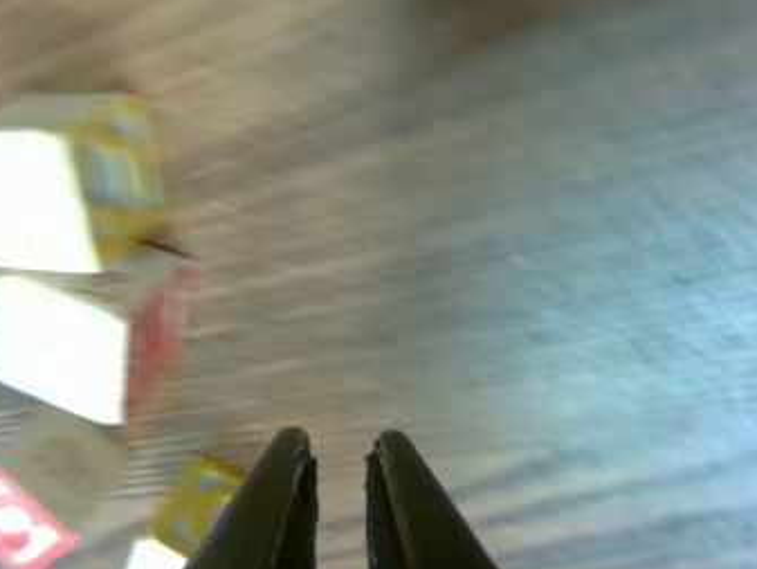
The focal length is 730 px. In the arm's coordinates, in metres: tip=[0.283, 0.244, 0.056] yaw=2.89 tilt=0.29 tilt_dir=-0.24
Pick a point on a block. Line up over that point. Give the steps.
Block: at (41, 169)
Where the gripper would land: (430, 247)
Offset right in the picture ~ -0.069 m
Offset up in the picture ~ 0.019 m
Picture right, in the arm's axes = (cos(yaw), sin(yaw)) = (cos(2.89), sin(2.89)) = (-0.969, 0.249)
Picture up, in the arm's axes = (-sin(yaw), cos(yaw)) = (-0.249, -0.969)
Move = offset right * picture right + offset up * picture up = -0.069 * (-0.969, 0.249) + 0.019 * (-0.249, -0.969) = (0.062, -0.036) m
Goal = tip + move = (0.283, 0.244) + (0.062, -0.036) = (0.345, 0.208) m
Distance to move = sqrt(0.062**2 + (-0.036)**2) = 0.072 m
Already lined up (within 0.02 m)? 0.072 >= 0.02, so no
